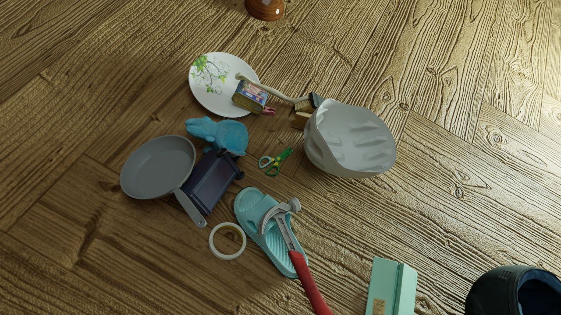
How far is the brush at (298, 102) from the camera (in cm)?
125.2
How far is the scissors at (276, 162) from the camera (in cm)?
117.7
